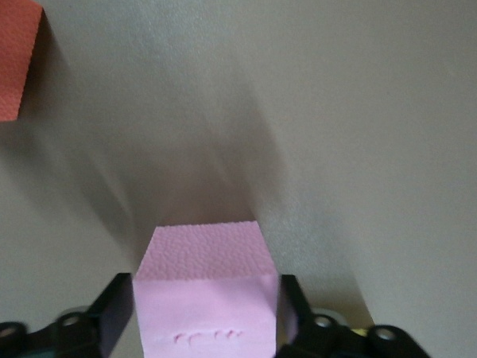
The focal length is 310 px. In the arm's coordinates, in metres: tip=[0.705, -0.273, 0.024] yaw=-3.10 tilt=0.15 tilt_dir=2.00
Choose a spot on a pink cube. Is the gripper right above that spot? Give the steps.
Pink cube: pixel (205, 283)
Spot straight below the gripper: (205, 296)
Offset right in the image ≈ 0.001 m
Offset up in the image ≈ 0.027 m
Image right, in the arm's axes = (cos(yaw), sin(yaw)) = (cos(-3.10), sin(-3.10)) = (-0.999, -0.042)
Image up, in the arm's axes = (-sin(yaw), cos(yaw)) = (0.042, -0.999)
Move = offset right * image right + offset up * image up = 0.001 * (-0.999, -0.042) + 0.027 * (0.042, -0.999) = (0.000, -0.027) m
New position = tip + move = (0.705, -0.273) + (0.000, -0.027) = (0.705, -0.300) m
Length of the move = sqrt(0.000^2 + (-0.027)^2) = 0.027 m
Lined up (within 0.02 m)? 0.027 >= 0.02, so no
